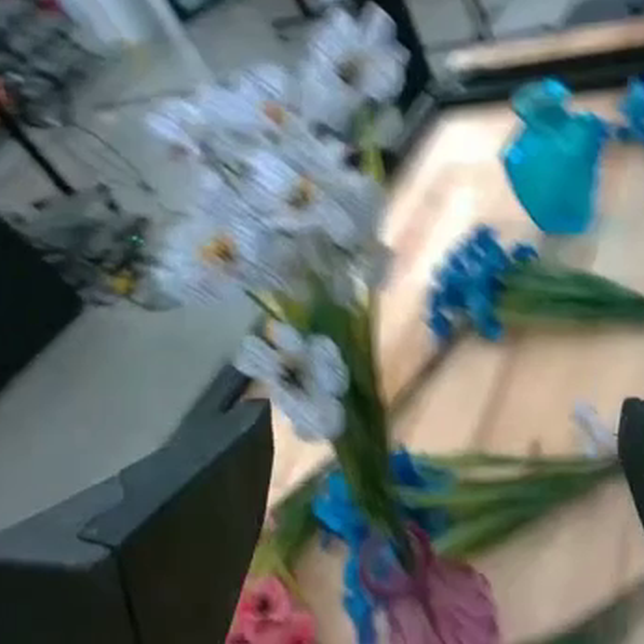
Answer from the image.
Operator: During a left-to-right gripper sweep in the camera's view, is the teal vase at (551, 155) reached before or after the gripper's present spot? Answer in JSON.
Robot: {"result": "after"}
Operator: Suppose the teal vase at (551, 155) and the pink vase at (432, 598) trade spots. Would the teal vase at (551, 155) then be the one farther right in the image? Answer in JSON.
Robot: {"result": "no"}
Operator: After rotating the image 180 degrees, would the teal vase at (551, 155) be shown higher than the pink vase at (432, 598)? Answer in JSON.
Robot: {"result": "no"}
